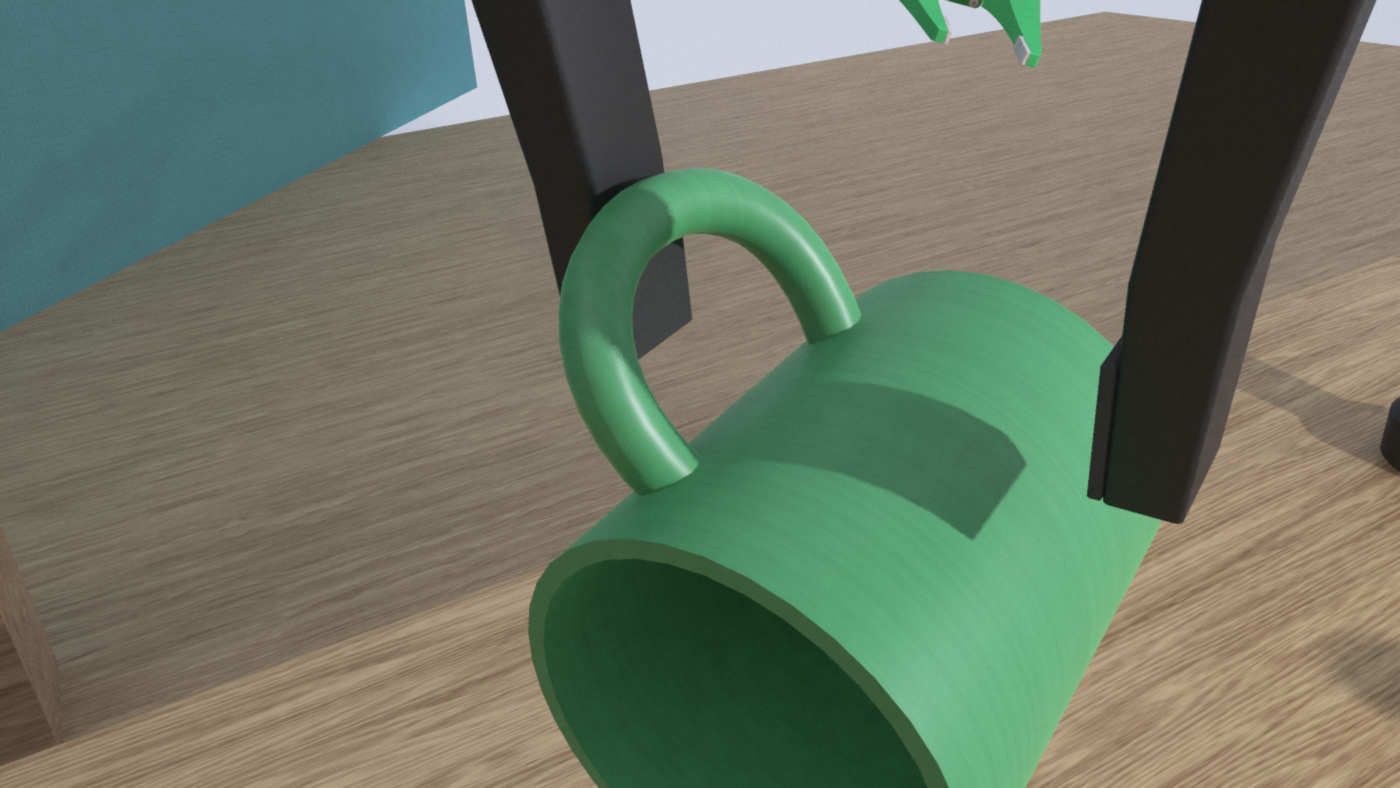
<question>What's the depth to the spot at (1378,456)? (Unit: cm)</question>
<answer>65.7 cm</answer>
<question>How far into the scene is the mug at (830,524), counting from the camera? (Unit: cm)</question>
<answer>13.3 cm</answer>
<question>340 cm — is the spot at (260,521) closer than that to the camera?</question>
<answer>Yep</answer>
